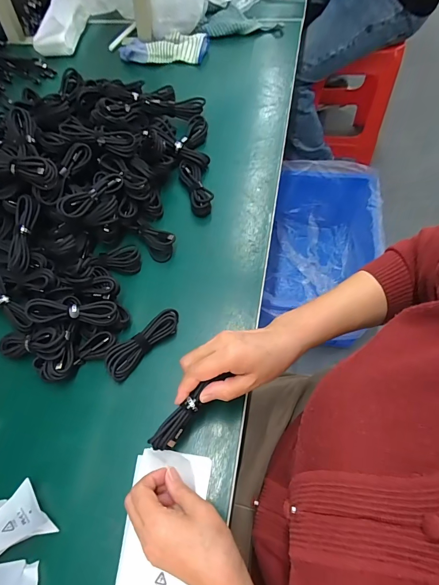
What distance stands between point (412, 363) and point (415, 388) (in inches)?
0.79

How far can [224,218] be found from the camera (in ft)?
1.859

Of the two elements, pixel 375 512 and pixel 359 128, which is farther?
pixel 359 128

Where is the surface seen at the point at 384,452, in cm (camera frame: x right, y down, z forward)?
(10.3, 10.2, 21.0)

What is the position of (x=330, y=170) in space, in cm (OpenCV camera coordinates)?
(40.6, -43.9, 142.3)

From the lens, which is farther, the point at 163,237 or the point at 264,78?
the point at 264,78

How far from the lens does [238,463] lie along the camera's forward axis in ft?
1.161

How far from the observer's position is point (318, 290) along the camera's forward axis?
54.87 inches

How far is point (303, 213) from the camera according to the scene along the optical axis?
156.8 cm

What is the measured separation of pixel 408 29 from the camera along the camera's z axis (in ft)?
4.943

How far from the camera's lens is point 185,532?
0.253 meters

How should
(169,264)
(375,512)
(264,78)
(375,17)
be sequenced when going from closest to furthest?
(375,512) → (169,264) → (264,78) → (375,17)

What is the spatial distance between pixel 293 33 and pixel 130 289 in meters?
0.753

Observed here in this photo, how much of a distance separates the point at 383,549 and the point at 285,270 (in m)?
1.300

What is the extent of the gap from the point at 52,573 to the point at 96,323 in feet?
0.912

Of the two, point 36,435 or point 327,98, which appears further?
point 327,98

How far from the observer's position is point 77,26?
2.810 feet

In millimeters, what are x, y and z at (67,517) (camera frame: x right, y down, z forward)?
(-167, 248, 318)

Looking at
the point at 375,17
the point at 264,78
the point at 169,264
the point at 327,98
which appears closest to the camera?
the point at 169,264

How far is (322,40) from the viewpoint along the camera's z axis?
1363mm

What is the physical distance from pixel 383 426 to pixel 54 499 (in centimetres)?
34.2

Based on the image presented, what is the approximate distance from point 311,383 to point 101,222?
1.232 ft

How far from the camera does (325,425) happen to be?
24.6cm
